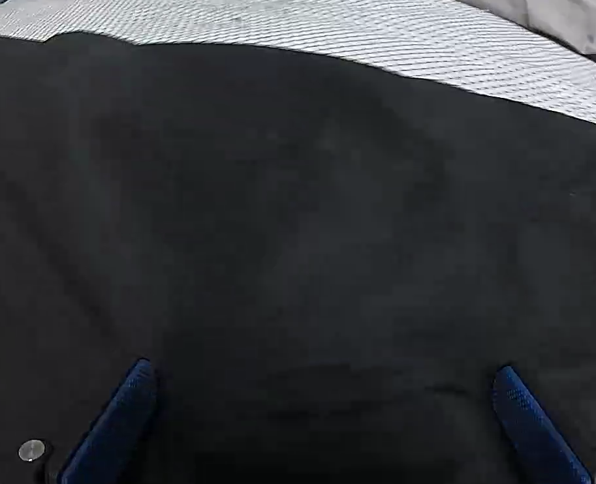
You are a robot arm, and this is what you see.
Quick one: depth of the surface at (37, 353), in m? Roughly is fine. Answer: 0.11
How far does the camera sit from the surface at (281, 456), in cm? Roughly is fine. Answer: 10
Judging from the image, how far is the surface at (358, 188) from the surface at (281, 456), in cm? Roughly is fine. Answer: 10
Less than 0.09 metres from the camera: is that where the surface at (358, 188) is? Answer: no
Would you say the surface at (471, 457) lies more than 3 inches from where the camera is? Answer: yes
